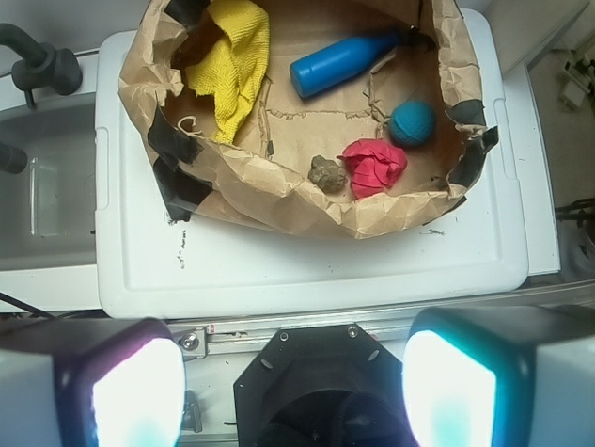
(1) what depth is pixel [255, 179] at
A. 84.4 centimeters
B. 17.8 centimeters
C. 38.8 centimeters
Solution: B
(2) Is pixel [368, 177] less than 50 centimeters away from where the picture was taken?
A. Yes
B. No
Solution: A
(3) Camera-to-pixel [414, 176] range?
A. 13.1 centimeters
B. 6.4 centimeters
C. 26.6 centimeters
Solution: C
